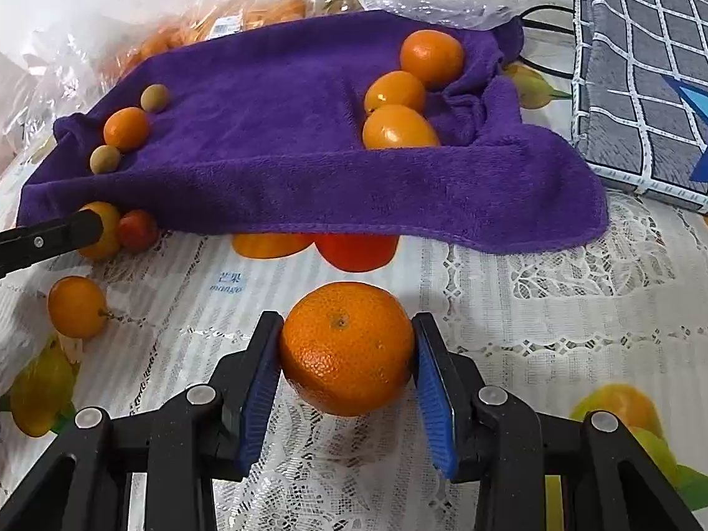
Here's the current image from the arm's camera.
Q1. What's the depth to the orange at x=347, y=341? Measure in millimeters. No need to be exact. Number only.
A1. 99

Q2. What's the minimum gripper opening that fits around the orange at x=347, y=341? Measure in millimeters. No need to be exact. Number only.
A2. 38

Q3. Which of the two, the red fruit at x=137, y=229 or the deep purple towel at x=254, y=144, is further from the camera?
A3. deep purple towel

